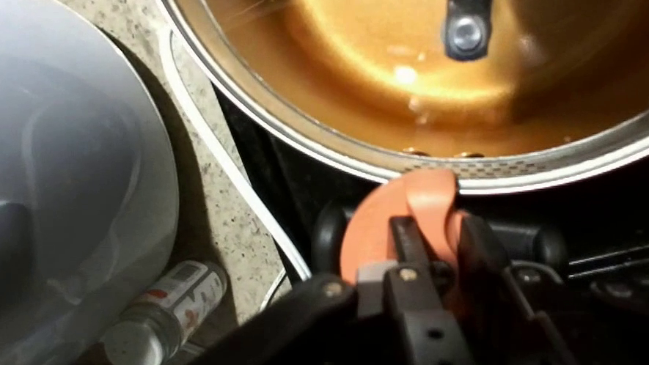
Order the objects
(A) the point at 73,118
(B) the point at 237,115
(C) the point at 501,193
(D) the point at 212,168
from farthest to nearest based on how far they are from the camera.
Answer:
(D) the point at 212,168 → (B) the point at 237,115 → (A) the point at 73,118 → (C) the point at 501,193

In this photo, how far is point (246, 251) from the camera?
1.357 feet

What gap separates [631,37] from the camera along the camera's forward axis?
9.91 inches

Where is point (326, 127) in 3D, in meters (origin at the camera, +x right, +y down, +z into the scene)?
(0.001, -0.022, 0.211)

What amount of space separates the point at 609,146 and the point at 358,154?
0.286ft

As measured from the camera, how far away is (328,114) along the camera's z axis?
0.227 meters

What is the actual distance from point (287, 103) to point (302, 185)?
14.0 centimetres

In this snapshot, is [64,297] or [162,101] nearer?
[64,297]

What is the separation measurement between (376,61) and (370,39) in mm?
12

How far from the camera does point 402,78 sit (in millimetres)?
295

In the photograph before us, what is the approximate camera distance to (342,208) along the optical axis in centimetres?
18.7

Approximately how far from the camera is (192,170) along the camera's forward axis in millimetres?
412

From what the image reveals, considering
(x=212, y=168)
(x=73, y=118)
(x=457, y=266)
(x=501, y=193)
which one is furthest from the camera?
(x=212, y=168)

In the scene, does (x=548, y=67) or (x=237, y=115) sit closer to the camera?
(x=548, y=67)

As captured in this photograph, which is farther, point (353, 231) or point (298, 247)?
point (298, 247)

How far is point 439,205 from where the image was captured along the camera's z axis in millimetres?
158

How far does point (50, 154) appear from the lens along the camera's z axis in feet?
0.904

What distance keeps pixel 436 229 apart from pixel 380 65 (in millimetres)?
160

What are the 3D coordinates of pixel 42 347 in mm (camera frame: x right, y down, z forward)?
(-141, 83, 272)

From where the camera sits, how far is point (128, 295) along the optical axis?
35.1 centimetres

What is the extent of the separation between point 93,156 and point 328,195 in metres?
0.139

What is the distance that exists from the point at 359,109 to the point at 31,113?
164mm

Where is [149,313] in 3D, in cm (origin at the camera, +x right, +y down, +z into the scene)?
(-11.1, 8.3, 34.2)
